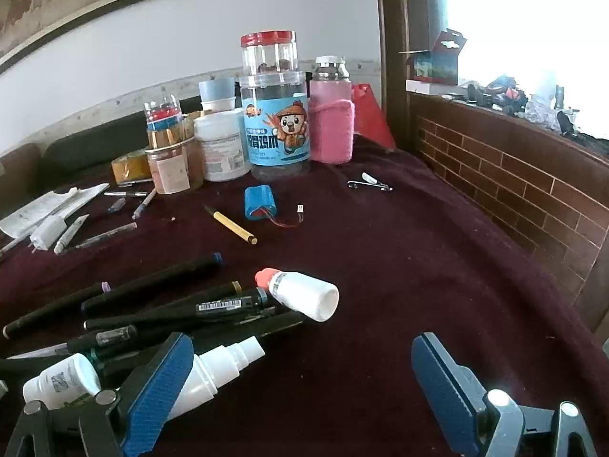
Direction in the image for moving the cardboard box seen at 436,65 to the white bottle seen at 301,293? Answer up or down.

Down

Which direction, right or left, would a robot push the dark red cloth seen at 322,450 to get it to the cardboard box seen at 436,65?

Right

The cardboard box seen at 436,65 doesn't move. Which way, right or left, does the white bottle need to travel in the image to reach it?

Right

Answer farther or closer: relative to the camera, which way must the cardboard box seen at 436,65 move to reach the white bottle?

Closer

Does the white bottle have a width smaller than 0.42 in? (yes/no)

No

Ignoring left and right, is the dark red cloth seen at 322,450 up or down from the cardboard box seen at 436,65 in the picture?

Down

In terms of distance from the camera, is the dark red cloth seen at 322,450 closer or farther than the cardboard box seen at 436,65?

Closer

